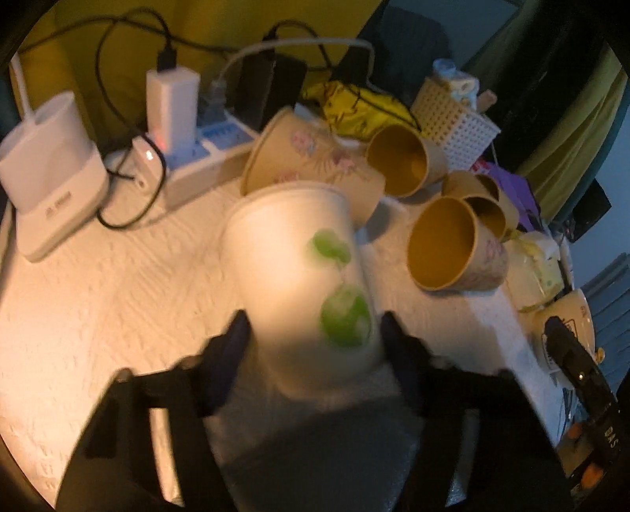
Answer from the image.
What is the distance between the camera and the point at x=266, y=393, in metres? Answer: roughly 0.112 m
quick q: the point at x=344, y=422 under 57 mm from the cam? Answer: no
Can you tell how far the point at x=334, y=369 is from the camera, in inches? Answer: roughly 3.3 in
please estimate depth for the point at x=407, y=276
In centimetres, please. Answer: roughly 18.6 cm
